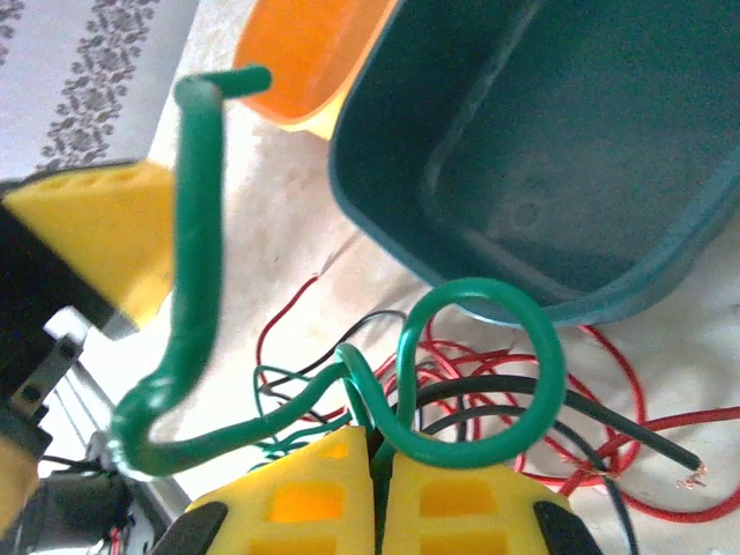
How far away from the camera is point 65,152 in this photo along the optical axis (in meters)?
0.609

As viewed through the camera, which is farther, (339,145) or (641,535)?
(339,145)

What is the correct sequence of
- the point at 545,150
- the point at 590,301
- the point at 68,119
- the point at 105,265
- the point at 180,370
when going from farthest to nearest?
the point at 68,119
the point at 545,150
the point at 105,265
the point at 590,301
the point at 180,370

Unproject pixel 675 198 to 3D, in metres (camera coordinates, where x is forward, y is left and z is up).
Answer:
(0.171, -0.116, 0.032)

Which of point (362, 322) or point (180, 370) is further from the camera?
point (362, 322)

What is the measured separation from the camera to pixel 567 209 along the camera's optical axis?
19.9 cm

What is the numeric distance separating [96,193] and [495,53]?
207mm

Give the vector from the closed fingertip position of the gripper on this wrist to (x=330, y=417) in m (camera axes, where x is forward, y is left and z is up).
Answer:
(0.173, 0.024, -0.044)

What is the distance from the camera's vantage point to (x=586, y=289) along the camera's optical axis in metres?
0.185

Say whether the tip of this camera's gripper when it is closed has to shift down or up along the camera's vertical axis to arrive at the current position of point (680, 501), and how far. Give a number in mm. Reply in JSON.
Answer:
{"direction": "down", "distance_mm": 38}

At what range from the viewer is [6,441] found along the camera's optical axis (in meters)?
0.132

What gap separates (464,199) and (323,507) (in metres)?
0.193

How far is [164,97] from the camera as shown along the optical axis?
2.231ft

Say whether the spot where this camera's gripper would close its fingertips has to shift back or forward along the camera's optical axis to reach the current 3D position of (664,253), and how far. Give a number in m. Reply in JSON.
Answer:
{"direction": "forward", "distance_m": 0.020}

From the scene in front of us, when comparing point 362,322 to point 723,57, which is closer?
point 723,57

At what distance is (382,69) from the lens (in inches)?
8.61

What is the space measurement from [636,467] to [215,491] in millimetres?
156

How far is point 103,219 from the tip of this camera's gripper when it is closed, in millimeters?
107

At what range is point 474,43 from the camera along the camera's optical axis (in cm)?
23.5

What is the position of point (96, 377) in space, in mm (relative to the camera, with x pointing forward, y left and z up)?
(549, 333, -116)

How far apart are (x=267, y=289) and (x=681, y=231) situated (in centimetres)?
28.0

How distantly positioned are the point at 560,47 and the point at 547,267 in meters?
0.111

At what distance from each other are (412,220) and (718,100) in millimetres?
132

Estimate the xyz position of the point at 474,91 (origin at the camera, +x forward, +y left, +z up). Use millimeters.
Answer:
(245, -57, 103)

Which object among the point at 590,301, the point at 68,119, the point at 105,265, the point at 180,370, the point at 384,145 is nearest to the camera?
the point at 180,370

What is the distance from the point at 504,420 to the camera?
0.630 feet

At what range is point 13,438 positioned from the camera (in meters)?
0.133
